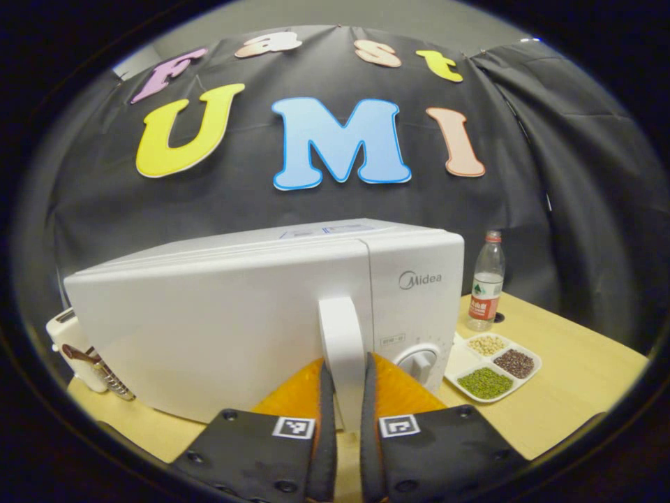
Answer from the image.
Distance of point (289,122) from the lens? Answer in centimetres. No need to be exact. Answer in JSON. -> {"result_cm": 48}
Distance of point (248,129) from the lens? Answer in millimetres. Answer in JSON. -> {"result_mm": 461}
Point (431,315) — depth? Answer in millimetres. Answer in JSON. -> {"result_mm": 147}
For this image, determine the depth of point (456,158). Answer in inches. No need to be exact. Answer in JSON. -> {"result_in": 23}
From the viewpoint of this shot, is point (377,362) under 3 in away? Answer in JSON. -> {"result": false}
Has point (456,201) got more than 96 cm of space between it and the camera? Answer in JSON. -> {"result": false}
